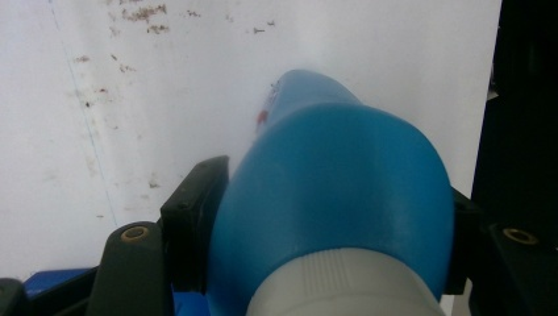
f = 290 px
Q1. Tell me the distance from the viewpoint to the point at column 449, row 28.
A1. about 196 millimeters

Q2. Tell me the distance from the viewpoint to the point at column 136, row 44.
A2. about 200 millimeters

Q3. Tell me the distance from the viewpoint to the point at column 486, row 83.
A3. about 205 millimeters

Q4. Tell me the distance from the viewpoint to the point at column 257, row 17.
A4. about 195 millimeters

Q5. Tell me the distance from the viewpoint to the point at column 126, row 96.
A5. about 211 millimeters

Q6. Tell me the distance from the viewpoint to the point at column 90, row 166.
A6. about 228 millimeters

